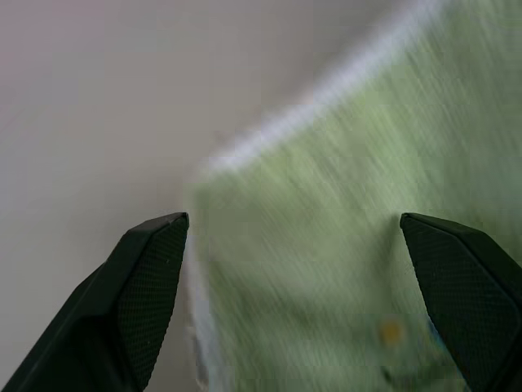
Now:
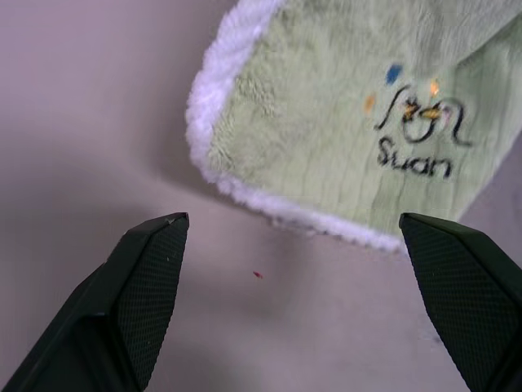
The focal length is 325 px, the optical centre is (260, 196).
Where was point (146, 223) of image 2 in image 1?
on the gripper
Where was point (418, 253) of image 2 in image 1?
on the gripper
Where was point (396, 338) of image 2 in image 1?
out of view
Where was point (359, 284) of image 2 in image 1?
out of view
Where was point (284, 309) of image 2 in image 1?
out of view
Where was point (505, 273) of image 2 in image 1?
on the gripper
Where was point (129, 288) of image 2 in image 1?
on the gripper
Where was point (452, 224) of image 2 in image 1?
on the gripper
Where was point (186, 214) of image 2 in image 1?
on the gripper
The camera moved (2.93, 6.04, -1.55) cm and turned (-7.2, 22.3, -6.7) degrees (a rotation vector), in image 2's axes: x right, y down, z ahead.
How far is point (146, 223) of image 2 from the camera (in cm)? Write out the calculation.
In image 1: it moves with the camera, so can't triangulate
Depth ≈ 8.8 cm
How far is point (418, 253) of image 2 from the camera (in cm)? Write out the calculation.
In image 1: it moves with the camera, so can't triangulate
Depth ≈ 9.5 cm
